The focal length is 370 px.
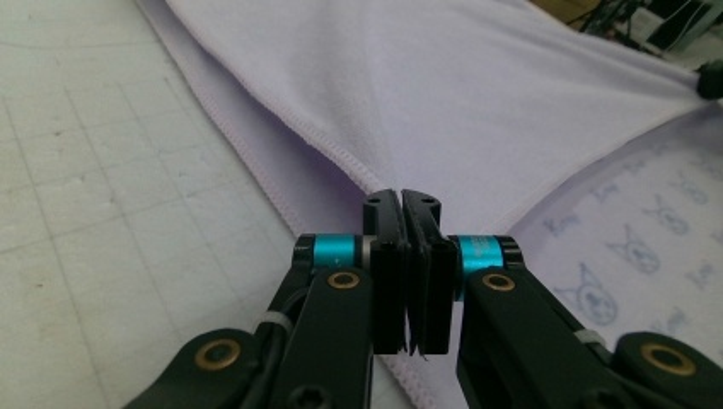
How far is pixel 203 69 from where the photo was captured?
0.612 feet

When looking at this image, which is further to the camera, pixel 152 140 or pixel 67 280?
pixel 152 140

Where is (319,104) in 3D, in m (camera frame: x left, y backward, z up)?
(0.021, -0.189, 0.050)

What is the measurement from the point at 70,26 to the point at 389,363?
0.21 metres

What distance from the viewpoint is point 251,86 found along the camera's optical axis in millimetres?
179

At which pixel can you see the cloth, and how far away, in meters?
(444, 94), 0.233 meters

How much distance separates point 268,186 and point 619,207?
0.629 feet

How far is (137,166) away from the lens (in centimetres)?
13.9

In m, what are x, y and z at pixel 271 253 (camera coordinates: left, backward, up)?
(0.032, -0.132, -0.018)

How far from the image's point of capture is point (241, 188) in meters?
0.15

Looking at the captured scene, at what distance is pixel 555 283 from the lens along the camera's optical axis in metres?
0.16

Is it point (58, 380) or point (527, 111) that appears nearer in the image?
point (58, 380)

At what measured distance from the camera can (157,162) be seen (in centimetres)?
14.3

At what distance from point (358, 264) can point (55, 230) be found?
0.332 feet

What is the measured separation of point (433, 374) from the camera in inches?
3.85

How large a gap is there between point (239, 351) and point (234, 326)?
6.1cm

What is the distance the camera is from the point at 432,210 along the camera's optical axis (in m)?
0.10

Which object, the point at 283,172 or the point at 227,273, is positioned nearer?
the point at 227,273
